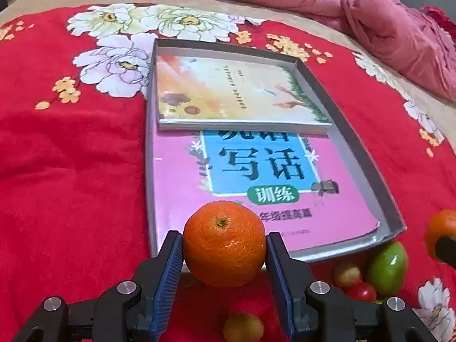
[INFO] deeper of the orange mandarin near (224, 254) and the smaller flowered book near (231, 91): the smaller flowered book
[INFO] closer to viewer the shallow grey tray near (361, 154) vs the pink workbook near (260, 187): the pink workbook
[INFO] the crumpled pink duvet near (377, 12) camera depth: 50cm
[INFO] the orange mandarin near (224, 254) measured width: 4cm
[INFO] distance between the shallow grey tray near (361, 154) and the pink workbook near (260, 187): 13cm
